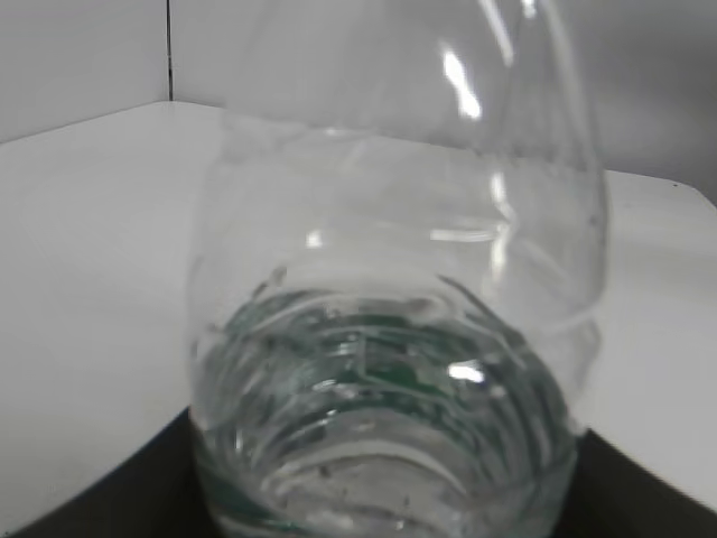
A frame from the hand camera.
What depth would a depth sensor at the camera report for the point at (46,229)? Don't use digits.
thirty-one centimetres

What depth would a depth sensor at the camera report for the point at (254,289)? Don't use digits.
twenty-eight centimetres

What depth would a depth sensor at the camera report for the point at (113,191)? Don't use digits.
thirty-eight centimetres

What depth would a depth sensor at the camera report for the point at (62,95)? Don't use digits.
forty-nine centimetres

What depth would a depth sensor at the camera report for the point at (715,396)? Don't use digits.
twenty-four centimetres

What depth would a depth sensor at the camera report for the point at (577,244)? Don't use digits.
thirty-six centimetres

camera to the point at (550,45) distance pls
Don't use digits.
forty-eight centimetres

